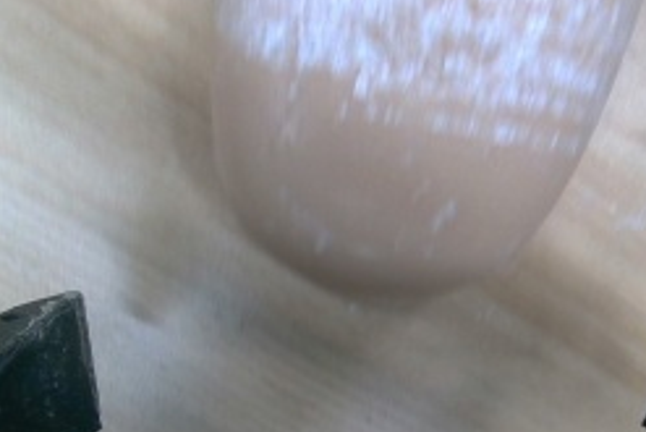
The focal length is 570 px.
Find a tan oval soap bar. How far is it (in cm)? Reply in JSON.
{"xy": [409, 90], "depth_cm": 7.3}
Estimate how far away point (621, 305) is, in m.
0.114
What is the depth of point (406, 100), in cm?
7.4
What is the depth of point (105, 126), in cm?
9.8
